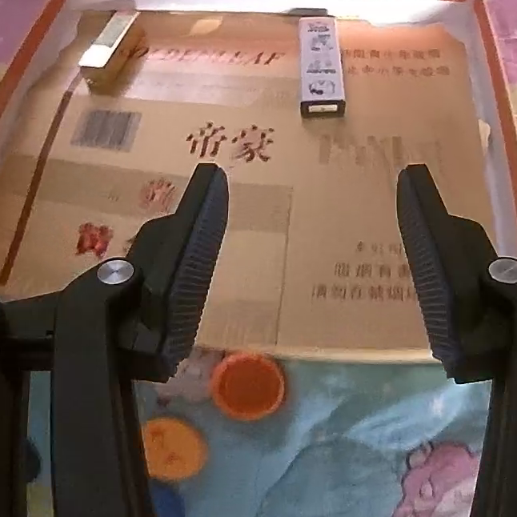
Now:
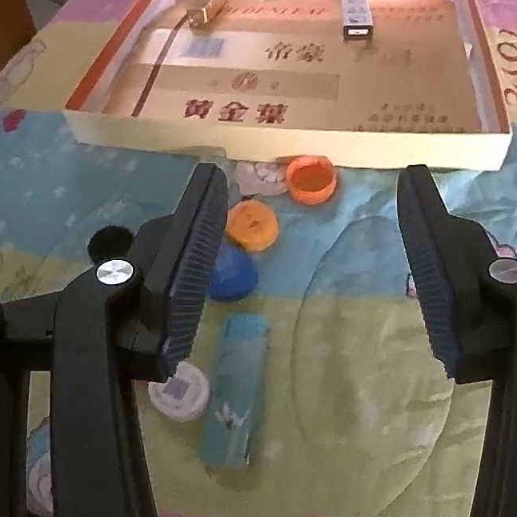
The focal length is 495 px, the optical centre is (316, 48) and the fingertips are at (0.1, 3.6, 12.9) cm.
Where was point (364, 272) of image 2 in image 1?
out of view
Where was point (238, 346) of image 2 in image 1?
out of view
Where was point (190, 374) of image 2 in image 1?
out of view
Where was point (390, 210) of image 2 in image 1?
[362, 431]
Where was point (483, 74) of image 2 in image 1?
[506, 180]
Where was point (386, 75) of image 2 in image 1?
[362, 187]
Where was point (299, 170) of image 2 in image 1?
[232, 368]
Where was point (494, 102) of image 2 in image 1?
out of view
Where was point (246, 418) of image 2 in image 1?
out of view
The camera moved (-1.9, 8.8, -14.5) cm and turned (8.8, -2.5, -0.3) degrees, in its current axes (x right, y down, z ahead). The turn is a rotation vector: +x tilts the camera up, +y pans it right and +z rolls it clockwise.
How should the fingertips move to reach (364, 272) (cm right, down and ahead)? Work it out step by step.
Match in image 1: out of view, so can't triangulate
Estimated depth ≈ 24.5 cm
Right of the camera ≈ 2.6 cm
Down from the camera ≈ 12.0 cm
From the fingertips = (right, down, depth) - fingertips = (2.6, 12.0, 24.5) - (0.1, 3.6, 12.9) = (2.5, 8.4, 11.6) cm
Between the fingers? no
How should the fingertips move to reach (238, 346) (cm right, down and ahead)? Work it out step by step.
Match in image 1: out of view, so can't triangulate
Estimated depth ≈ 20.4 cm
Right of the camera ≈ -3.8 cm
Down from the camera ≈ 14.3 cm
From the fingertips = (right, down, depth) - fingertips = (-3.8, 14.3, 20.4) - (0.1, 3.6, 12.9) = (-3.9, 10.7, 7.5) cm
Between the fingers? no
